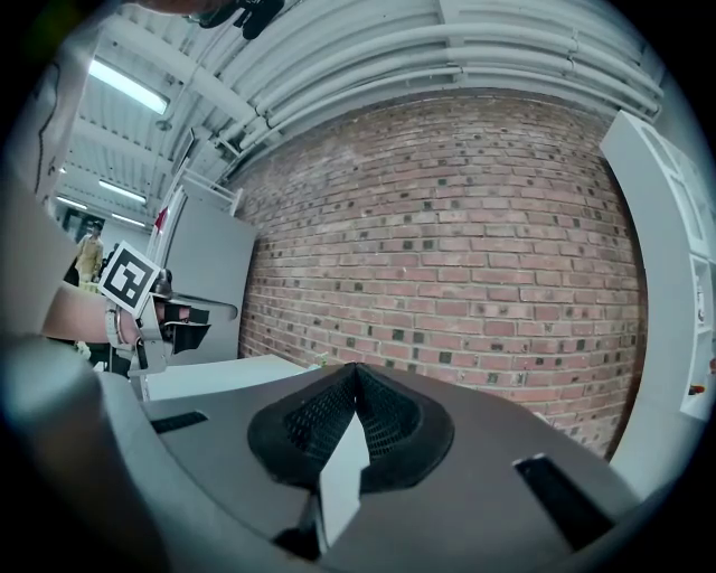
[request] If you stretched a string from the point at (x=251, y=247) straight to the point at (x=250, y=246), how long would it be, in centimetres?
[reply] 1.3cm
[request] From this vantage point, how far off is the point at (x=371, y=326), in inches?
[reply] 25.9in
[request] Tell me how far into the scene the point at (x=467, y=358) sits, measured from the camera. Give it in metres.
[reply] 0.491m
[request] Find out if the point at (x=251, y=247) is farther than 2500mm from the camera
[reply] no
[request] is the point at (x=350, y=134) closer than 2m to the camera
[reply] yes
